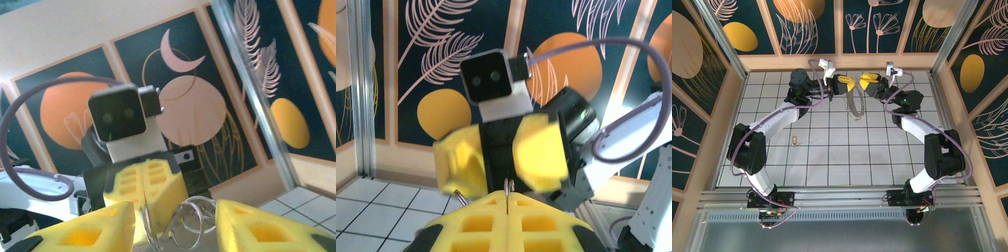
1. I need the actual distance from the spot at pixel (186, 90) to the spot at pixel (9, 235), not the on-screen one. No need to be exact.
The 3D distance between the spot at pixel (186, 90) and the spot at pixel (9, 235) comes to 0.63 meters.
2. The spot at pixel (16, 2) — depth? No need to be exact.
From the viewpoint of this photo, the spot at pixel (16, 2) is 2.35 meters away.
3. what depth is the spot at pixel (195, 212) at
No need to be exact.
The spot at pixel (195, 212) lies at roughly 0.14 meters from the camera.
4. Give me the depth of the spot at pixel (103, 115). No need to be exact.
Seen from the camera, the spot at pixel (103, 115) lies at a depth of 0.18 meters.
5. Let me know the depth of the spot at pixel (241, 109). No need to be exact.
The estimated depth of the spot at pixel (241, 109) from the camera is 0.83 meters.
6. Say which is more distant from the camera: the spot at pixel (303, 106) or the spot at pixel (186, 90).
For the spot at pixel (303, 106) versus the spot at pixel (186, 90), the deeper object is the spot at pixel (186, 90).
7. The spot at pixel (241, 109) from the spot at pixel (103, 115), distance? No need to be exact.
The vector from the spot at pixel (241, 109) to the spot at pixel (103, 115) has a length of 0.72 meters.
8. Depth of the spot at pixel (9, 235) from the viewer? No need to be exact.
The depth of the spot at pixel (9, 235) is 0.39 meters.
